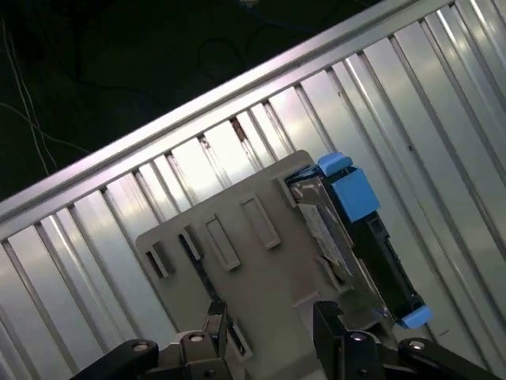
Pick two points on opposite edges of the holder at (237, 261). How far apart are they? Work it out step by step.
Actual size ≈ 20.2 cm
Opposite edges: (221, 191), (301, 363)
Size in the image = √((301 - 221)² + (363 - 191)²) = 190 px
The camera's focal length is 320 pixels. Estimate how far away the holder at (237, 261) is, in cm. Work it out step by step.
Depth = focal length · actual size / size in the image = 320 · 20.2 / 190 = 34.0 cm
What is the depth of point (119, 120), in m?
1.153
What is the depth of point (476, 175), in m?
0.347
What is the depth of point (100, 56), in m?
1.150
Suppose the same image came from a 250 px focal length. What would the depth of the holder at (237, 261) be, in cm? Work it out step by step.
Depth = focal length · actual size / size in the image = 250 · 20.2 / 190 = 26.6 cm
